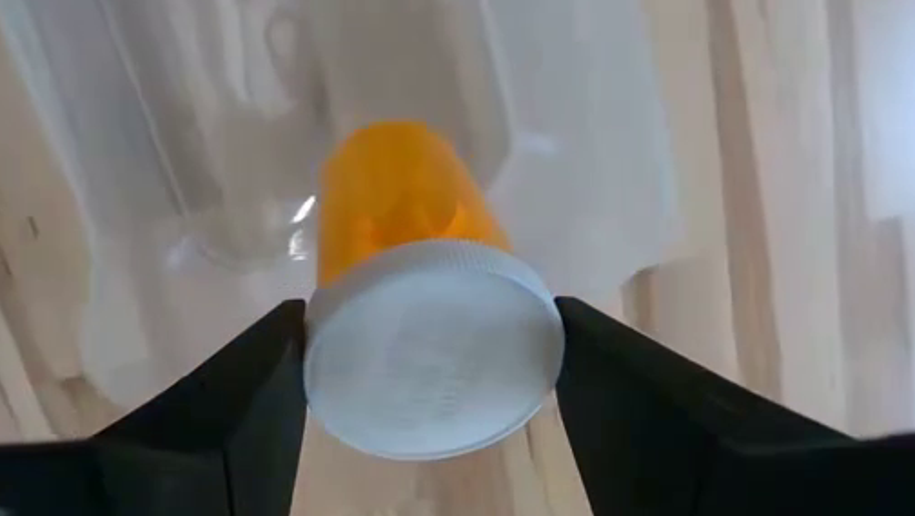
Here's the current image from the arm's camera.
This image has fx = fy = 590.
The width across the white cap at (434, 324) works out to 41 millimetres.
